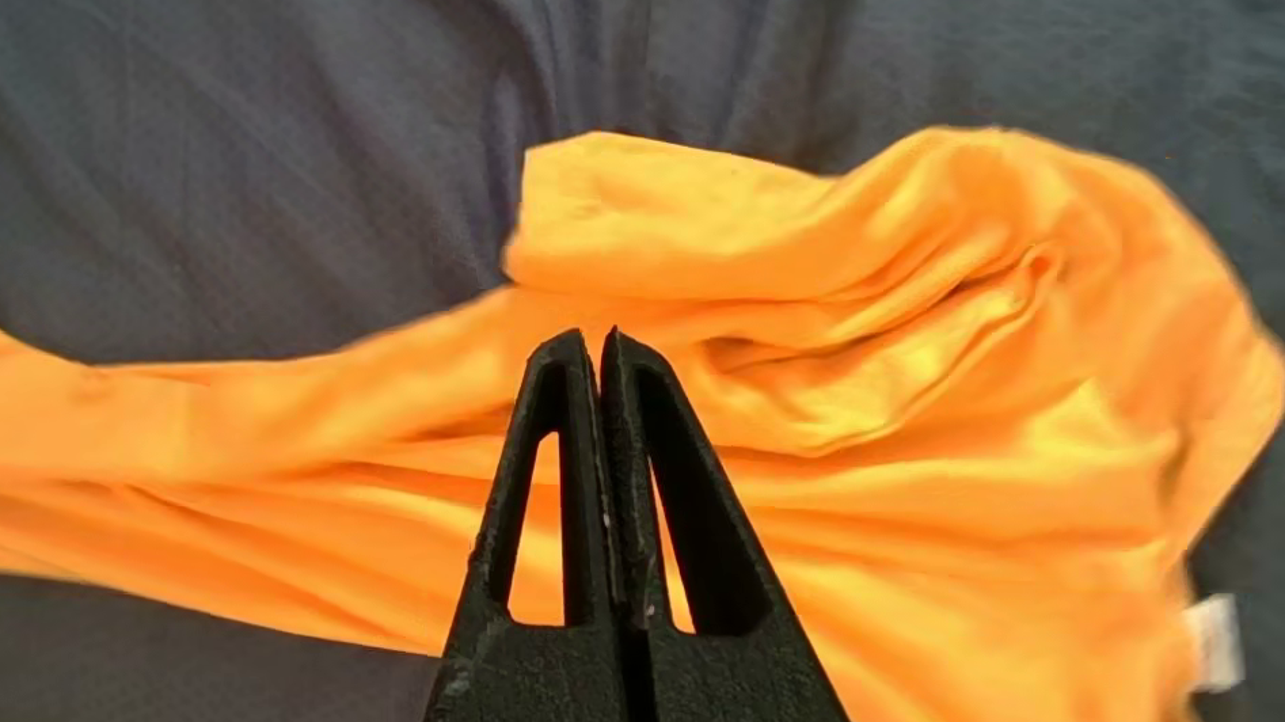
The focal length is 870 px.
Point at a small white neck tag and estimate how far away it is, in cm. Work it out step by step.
Position in the image: (1215, 641)
Edge pixels: (1210, 595), (1219, 692)
Size in pixels = sqrt((1219 - 1210)**2 + (692 - 595)**2) = 97 px
Real size ~ 2.9 cm
Distance from the camera = focal length * real size / size in pixels = 870 * 2.9 / 97 = 26.0 cm
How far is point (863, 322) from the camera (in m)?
0.257
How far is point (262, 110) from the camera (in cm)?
35.5
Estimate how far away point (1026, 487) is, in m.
0.246
